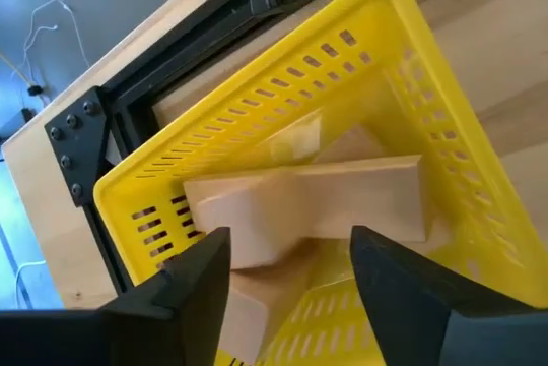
Input: Relative to the gripper's current aim, how far over and up or down is the yellow bin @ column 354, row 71? [cm]
Output: The lateral and vertical move bringing the gripper in line with the yellow bin is 2.6 centimetres to the right and 5.3 centimetres up.
Input: how far ahead of the gripper tips is the yellow bin along its axis
[cm]
Output: Only counting the approach direction, the yellow bin is forward of the fingertip plane by 4.5 centimetres.
